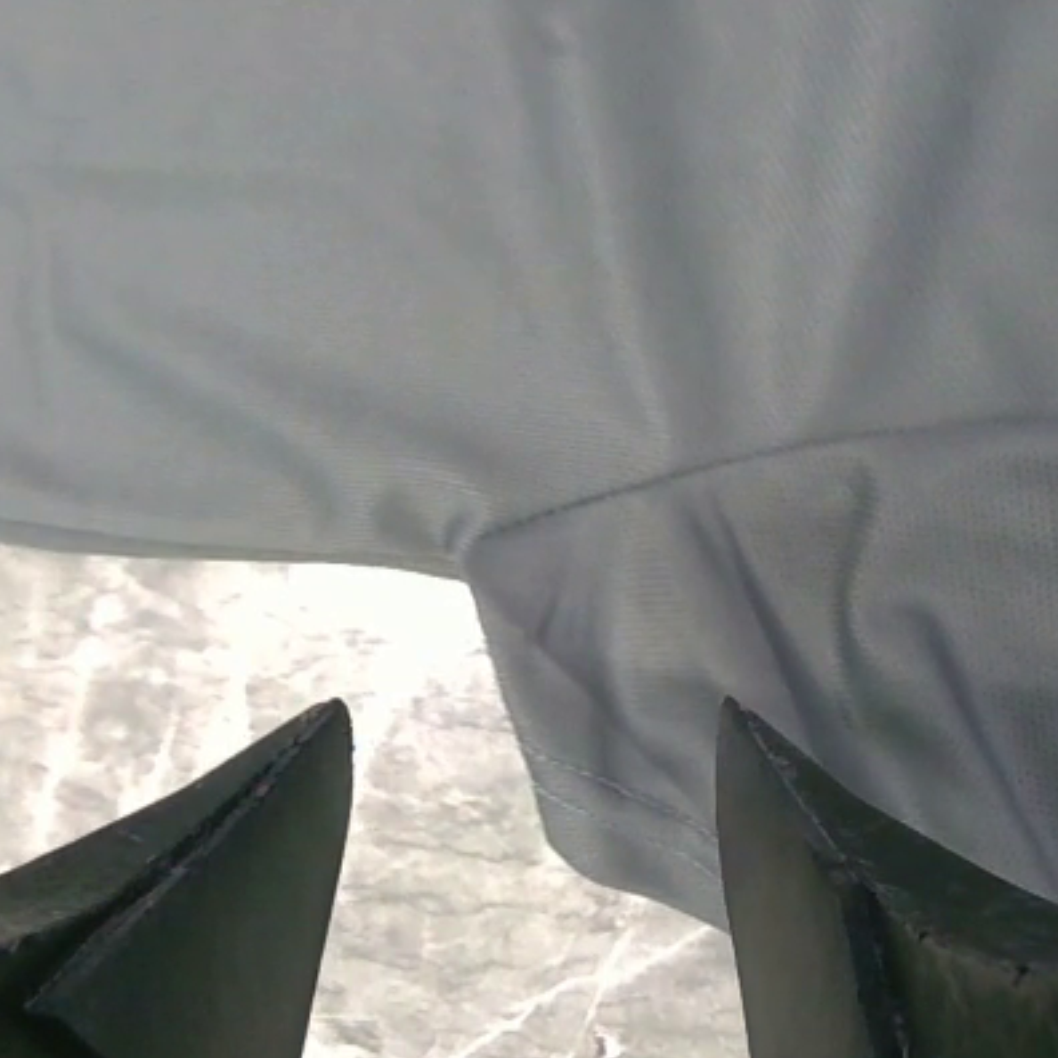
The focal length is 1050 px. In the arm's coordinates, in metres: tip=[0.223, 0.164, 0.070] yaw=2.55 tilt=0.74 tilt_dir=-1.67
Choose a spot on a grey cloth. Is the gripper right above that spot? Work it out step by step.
Grey cloth: at (885, 351)
Where the gripper would land: (674, 625)
Error right in the picture ≈ 0.037 m
Error up in the picture ≈ 0.053 m
Picture right, in the arm's axes = (cos(yaw), sin(yaw)) = (cos(2.55), sin(2.55)) = (-0.830, 0.558)
Picture up, in the arm's axes = (-sin(yaw), cos(yaw)) = (-0.558, -0.830)
Move = error right * picture right + error up * picture up = 0.037 * (-0.830, 0.558) + 0.053 * (-0.558, -0.830) = (-0.060, -0.023) m
New position = tip + move = (0.223, 0.164) + (-0.060, -0.023) = (0.163, 0.141) m
Length of the move = sqrt((-0.060)^2 + (-0.023)^2) = 0.064 m
Lined up (within 0.02 m)? 0.064 >= 0.02, so no
